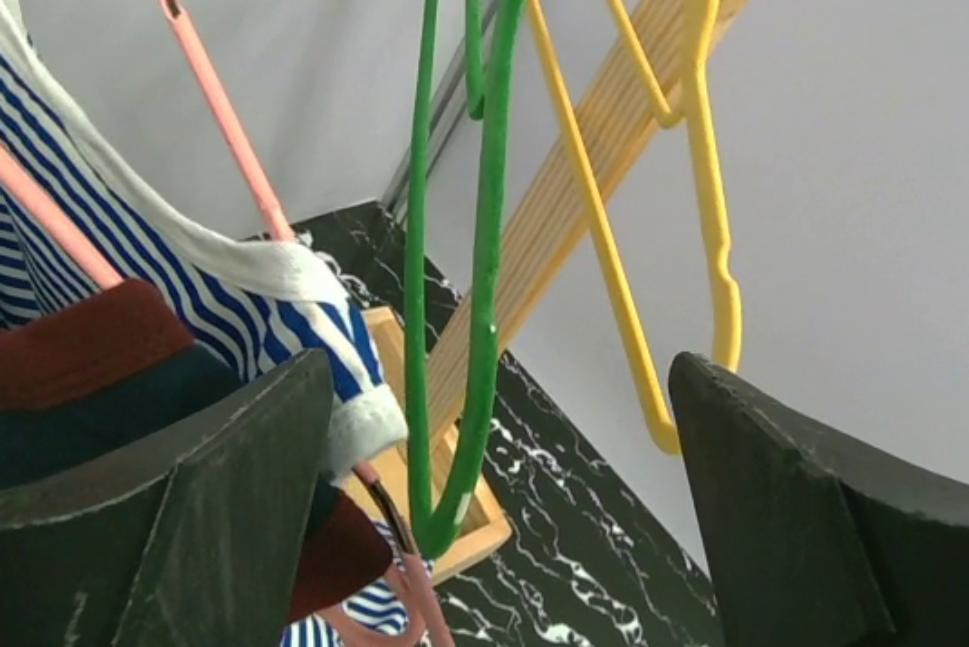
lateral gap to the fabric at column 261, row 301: 5 cm to the left
